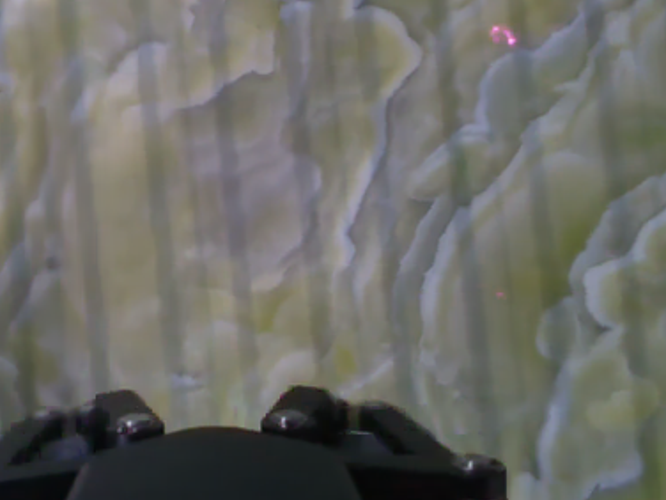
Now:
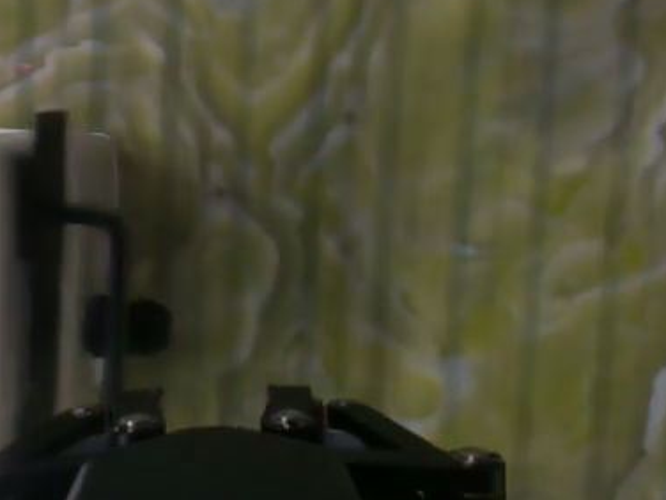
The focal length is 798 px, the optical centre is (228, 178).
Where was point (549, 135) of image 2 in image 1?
[244, 253]
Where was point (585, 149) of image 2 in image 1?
[280, 262]
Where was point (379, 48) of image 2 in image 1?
[68, 193]
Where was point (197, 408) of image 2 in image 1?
out of view
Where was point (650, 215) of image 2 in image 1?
[356, 317]
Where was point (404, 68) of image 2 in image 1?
[95, 208]
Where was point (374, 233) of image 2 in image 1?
[91, 376]
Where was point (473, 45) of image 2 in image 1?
[157, 176]
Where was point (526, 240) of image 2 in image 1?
[240, 360]
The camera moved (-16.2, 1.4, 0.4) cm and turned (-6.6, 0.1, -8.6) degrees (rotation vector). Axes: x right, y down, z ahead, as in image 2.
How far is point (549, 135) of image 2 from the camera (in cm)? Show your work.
Match in image 1: (244, 253)
Lens distortion: small
With the camera's turn undone = (244, 253) rotated by (6.6, -0.1, 8.6) degrees = (238, 163)
Shift in x = 238 - 549 = -311 px
Pixels from centre = 238 - 228 = 10 px
Depth = (focal length * move right - pixels from centre * move ahead) / shift = (798 * (-16.2) - 10 * 0.4) / (-311) = (-12927.6 - 4) / (-311) = -12931.6 / (-311) = 41.6 cm
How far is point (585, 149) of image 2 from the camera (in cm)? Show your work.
Match in image 1: (280, 262)
Lens distortion: small
With the camera's turn undone = (280, 262) rotated by (6.6, -0.1, 8.6) degrees = (272, 177)
Shift in x = 272 - 585 = -313 px
Pixels from centre = 272 - 228 = 44 px
Depth = (focal length * move right - pixels from centre * move ahead) / shift = (798 * (-16.2) - 44 * 0.4) / (-313) = (-12927.6 - 17.6) / (-313) = -12945.2 / (-313) = 41.4 cm
